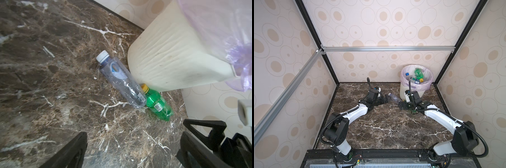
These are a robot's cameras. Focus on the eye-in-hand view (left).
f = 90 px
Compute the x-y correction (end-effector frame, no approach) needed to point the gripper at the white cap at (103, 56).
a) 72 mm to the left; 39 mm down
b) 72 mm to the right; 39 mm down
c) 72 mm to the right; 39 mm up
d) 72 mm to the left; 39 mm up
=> d) 72 mm to the left; 39 mm up
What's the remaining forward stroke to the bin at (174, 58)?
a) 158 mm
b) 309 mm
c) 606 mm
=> a) 158 mm
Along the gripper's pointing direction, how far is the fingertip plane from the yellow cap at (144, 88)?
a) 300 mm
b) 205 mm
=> b) 205 mm
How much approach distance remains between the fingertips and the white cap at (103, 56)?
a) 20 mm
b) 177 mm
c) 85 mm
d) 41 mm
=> b) 177 mm
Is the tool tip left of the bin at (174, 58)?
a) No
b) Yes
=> b) Yes
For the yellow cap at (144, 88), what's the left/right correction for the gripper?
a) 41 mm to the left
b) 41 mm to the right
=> b) 41 mm to the right
